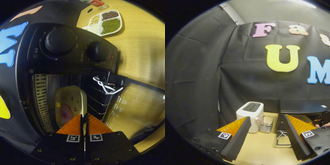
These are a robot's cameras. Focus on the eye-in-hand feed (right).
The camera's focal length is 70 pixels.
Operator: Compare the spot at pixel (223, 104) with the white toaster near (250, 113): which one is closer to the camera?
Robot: the white toaster near (250, 113)
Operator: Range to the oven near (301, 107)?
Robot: roughly 32.0 centimeters
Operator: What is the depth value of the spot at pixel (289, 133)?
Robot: roughly 7.4 centimeters
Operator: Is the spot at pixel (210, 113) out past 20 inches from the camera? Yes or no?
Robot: yes
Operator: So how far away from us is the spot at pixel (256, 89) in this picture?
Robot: roughly 69.5 centimeters
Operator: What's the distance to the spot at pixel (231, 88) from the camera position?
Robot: roughly 78.7 centimeters
